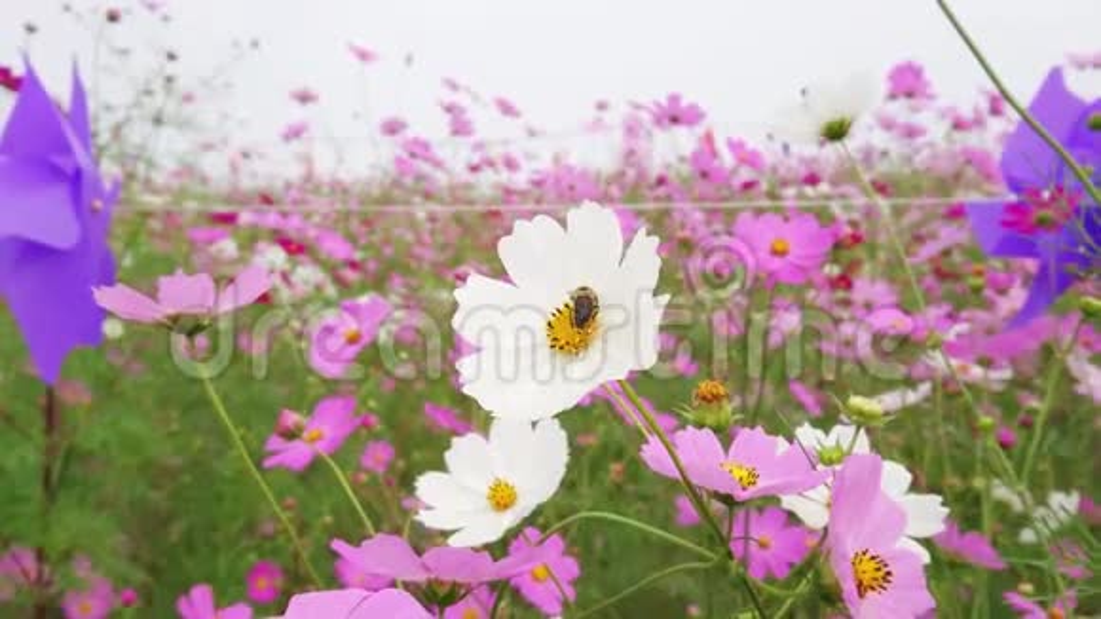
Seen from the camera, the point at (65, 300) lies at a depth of 74.7 cm.
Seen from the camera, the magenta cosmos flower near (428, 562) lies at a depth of 42.2 cm.
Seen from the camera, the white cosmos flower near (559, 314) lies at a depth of 46.3 cm.
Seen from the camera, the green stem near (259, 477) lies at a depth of 50.2 cm.
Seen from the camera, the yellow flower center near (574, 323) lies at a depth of 45.4 cm.
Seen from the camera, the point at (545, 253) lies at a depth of 45.8 cm.
